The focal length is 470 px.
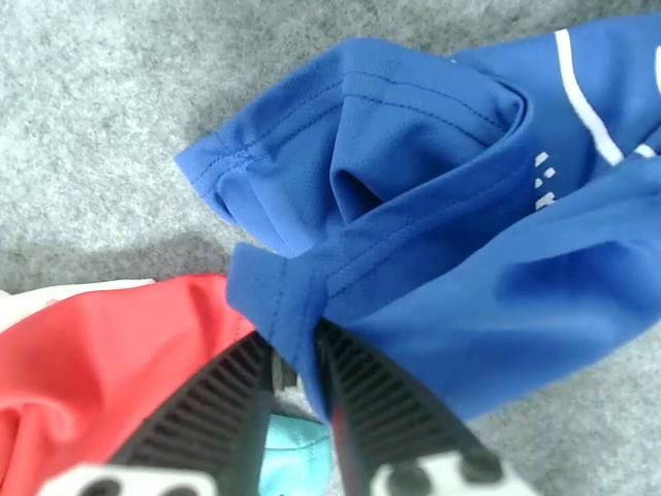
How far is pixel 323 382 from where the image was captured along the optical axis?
11.7cm

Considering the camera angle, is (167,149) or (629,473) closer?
(167,149)

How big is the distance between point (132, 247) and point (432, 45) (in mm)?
142

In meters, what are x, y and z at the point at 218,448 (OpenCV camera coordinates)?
(-0.020, 0.036, 0.084)

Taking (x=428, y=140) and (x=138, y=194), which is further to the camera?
(x=138, y=194)

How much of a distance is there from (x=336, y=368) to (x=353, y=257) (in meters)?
0.051

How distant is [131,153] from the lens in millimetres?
183

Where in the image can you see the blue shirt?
[444, 207]

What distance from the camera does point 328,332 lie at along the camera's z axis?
122 millimetres

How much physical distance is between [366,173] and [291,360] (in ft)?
0.213

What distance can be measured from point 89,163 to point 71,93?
0.026 metres

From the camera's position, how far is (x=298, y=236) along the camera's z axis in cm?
17.4

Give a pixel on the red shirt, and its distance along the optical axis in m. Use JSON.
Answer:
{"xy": [104, 362], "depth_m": 0.180}

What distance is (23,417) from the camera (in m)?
0.164

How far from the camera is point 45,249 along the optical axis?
0.197m

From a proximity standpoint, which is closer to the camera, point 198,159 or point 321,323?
point 321,323

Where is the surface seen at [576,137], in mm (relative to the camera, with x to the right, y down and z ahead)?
(81, -36, 154)

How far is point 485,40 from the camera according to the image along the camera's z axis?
16.6cm

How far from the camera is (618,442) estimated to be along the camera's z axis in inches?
8.76
